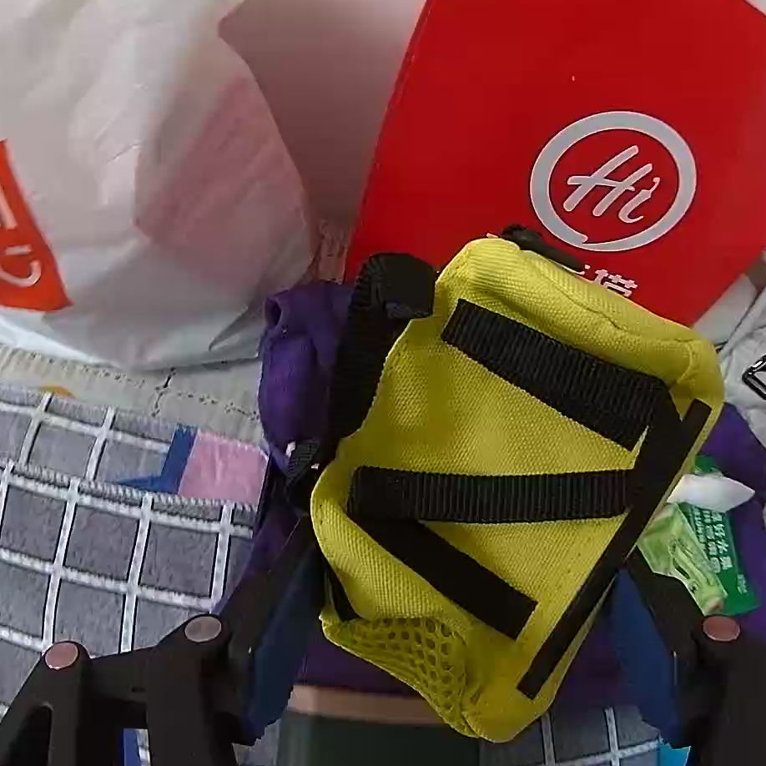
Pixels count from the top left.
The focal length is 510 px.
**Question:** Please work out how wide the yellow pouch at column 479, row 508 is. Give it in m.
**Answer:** 0.07 meters

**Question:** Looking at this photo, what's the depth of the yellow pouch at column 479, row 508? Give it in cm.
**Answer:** 10 centimeters

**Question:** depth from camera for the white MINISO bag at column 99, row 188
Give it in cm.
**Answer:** 12 centimeters

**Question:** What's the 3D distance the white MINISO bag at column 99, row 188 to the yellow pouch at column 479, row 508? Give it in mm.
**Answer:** 150 millimeters

